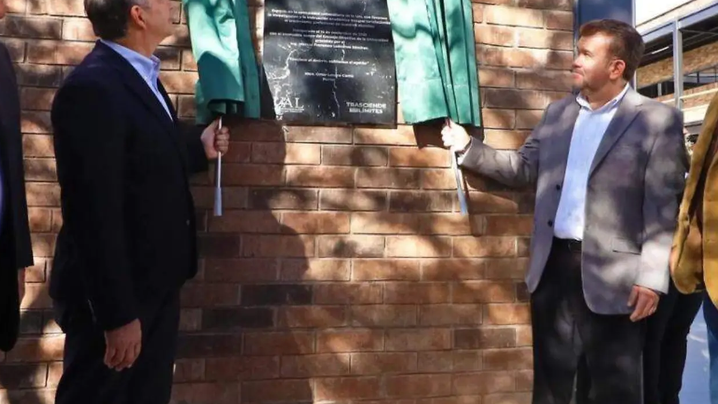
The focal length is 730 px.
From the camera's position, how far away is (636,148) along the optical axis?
297 cm

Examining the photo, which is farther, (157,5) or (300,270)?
(300,270)

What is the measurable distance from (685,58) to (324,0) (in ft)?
101

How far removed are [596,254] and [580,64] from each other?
821 millimetres

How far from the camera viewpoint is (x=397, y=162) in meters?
3.39

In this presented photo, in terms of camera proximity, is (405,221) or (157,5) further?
(405,221)

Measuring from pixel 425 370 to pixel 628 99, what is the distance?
1.53 m

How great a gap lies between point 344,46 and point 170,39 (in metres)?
0.77

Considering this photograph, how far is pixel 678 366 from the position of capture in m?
4.67

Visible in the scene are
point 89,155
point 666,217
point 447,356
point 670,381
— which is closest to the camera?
point 89,155

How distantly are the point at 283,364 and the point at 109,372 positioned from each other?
983 millimetres

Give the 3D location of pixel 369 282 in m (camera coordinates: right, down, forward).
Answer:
(0.05, 0.37, 3.36)

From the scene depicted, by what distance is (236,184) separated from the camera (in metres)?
3.24

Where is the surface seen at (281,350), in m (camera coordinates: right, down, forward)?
(-0.34, 0.66, 3.29)

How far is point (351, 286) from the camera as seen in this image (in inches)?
132

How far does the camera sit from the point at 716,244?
8.19 feet

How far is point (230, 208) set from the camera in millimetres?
3229

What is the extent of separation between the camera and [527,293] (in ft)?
11.5

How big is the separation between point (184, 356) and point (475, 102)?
174 centimetres

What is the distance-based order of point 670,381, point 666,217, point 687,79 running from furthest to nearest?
1. point 687,79
2. point 670,381
3. point 666,217

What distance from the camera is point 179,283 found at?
258cm

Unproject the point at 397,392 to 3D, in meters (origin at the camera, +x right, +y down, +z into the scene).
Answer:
(0.18, 0.88, 3.39)

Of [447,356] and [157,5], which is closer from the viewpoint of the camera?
[157,5]
